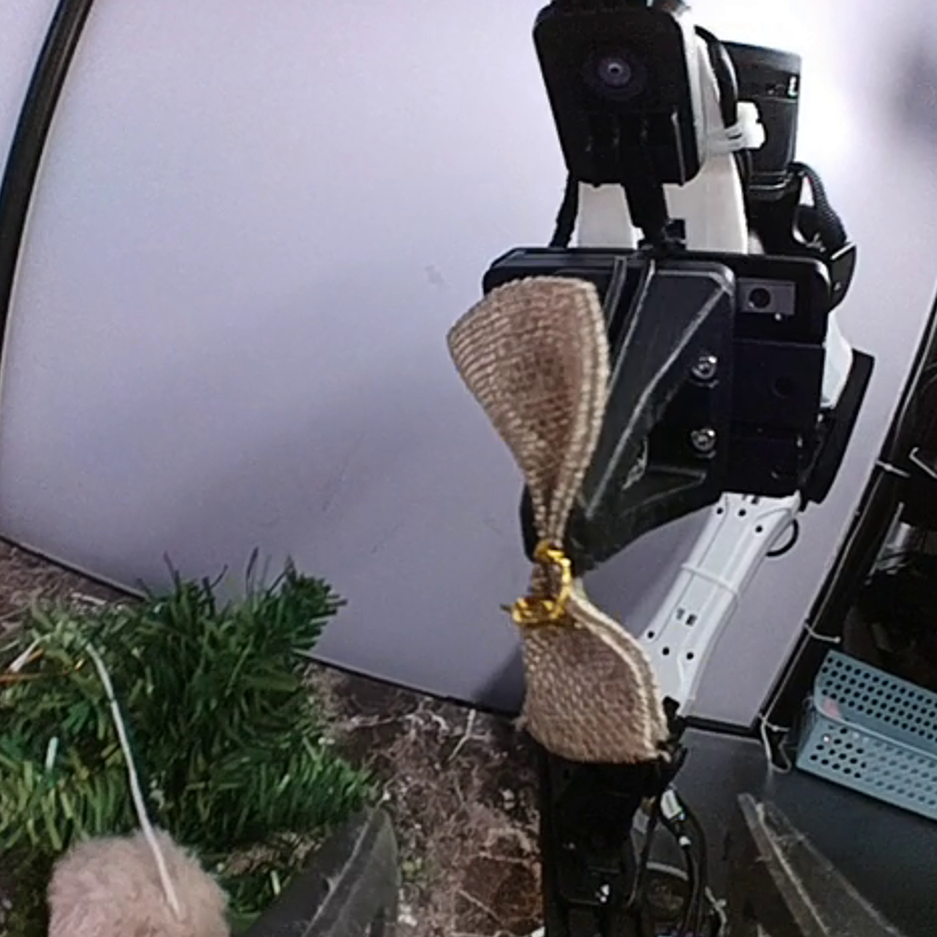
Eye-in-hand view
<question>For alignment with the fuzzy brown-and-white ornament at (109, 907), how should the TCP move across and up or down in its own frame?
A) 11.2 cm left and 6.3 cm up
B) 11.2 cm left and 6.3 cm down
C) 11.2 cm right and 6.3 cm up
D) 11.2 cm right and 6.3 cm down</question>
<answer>B</answer>
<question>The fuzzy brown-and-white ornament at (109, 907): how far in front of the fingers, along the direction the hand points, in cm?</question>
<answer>0.8 cm</answer>
